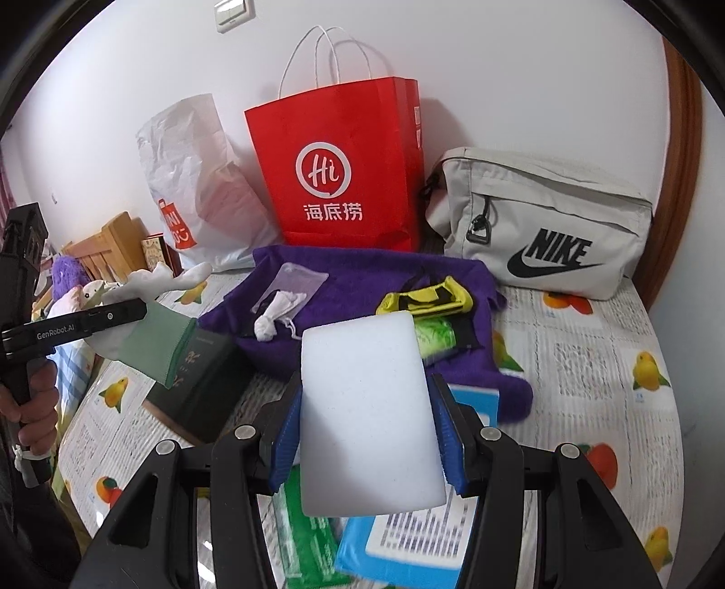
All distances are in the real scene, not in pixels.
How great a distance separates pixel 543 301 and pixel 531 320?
0.049m

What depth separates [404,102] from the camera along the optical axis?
277mm

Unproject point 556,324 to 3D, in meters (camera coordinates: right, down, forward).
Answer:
(0.243, 0.021, 0.302)

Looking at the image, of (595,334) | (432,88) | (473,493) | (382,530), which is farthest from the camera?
(432,88)

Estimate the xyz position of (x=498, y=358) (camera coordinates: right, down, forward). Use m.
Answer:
(0.145, 0.056, 0.284)

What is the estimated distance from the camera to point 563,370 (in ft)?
0.836

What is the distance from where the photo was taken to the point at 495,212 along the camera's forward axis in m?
0.314

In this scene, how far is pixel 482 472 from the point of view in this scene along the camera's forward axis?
0.198 feet

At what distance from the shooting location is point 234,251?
43.9 centimetres

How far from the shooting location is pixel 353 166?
0.330 m

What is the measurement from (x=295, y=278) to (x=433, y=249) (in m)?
0.229

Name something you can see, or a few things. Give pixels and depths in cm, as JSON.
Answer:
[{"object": "purple towel", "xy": [363, 267], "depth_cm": 41.0}, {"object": "red paper bag", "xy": [345, 168], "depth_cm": 33.5}, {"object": "green packet", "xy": [435, 338], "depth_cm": 27.5}, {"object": "fruit-print tablecloth", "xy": [589, 363], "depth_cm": 25.1}, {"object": "dark box", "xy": [200, 381], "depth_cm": 23.4}, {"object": "white sponge block", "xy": [369, 417], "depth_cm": 9.1}]

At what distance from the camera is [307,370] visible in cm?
10.3

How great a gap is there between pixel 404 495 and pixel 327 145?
0.371m

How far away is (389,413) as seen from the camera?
9.0 centimetres

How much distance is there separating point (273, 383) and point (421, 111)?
0.443 metres

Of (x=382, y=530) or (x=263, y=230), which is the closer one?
(x=382, y=530)

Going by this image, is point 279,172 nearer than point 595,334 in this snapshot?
No
